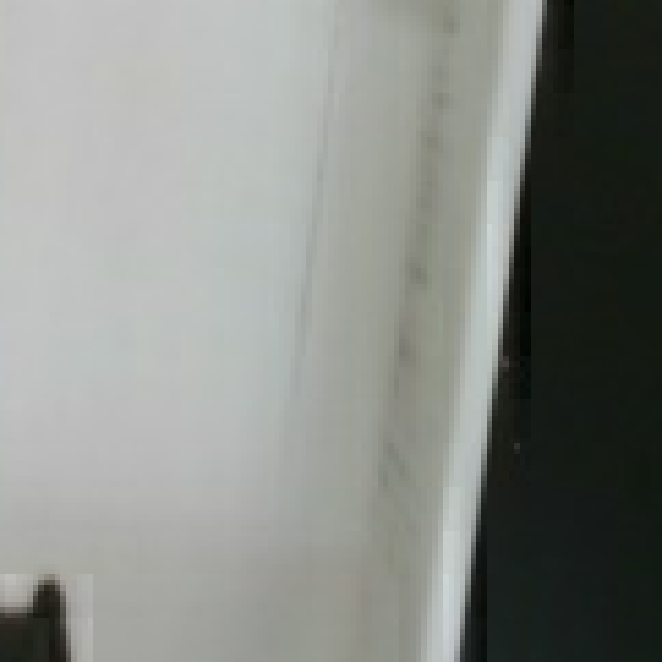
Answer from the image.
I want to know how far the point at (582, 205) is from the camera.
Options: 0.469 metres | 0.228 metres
0.228 metres
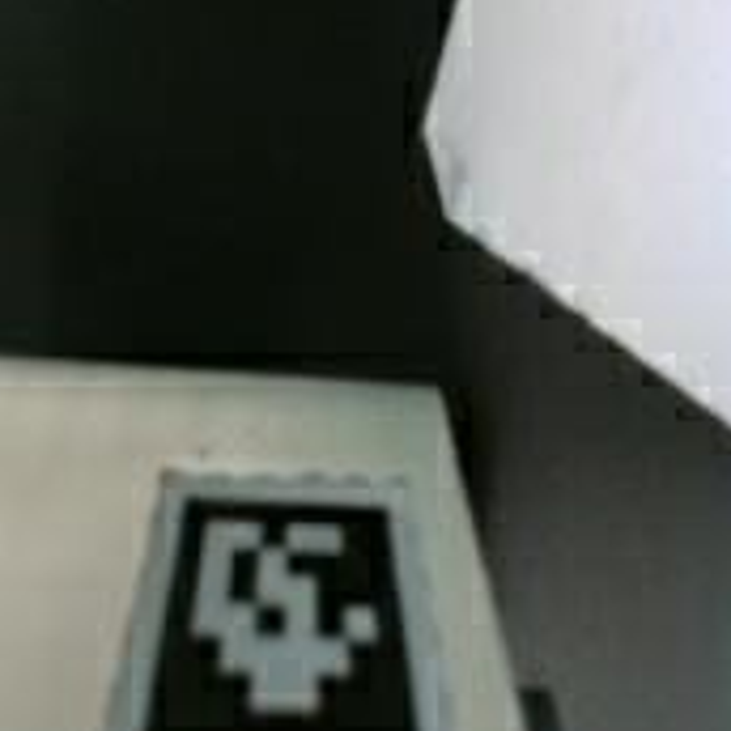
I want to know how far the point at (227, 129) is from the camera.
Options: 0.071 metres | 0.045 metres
0.071 metres
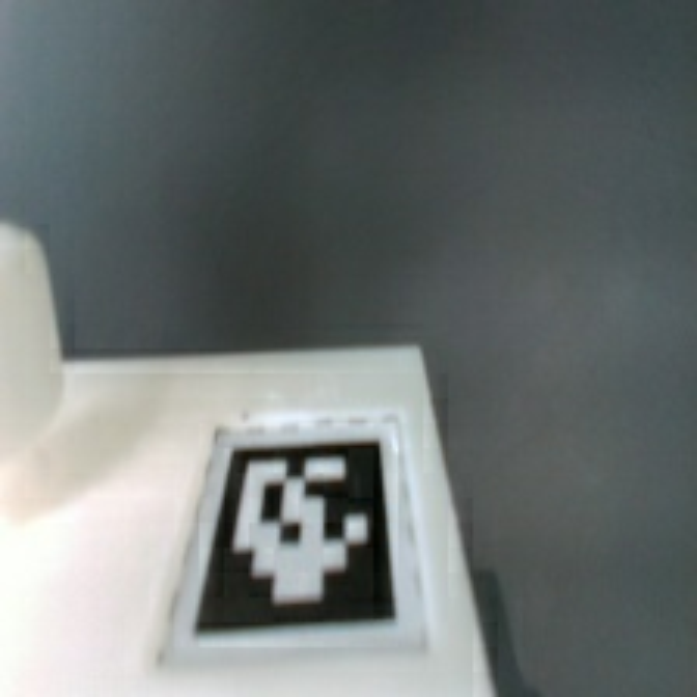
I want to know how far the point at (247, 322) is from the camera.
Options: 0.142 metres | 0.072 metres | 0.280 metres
0.142 metres
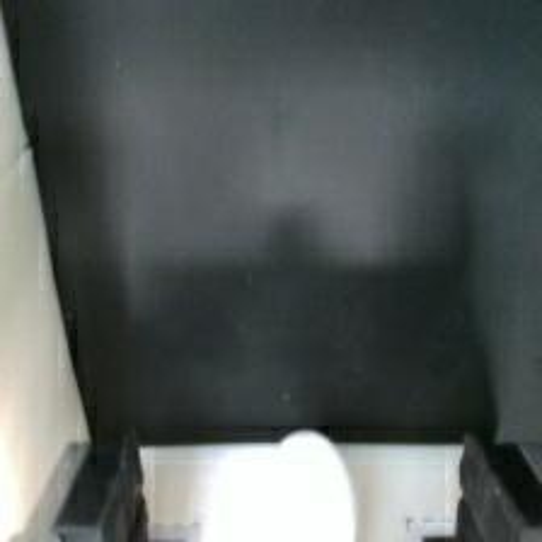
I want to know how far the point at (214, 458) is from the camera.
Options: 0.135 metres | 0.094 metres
0.094 metres
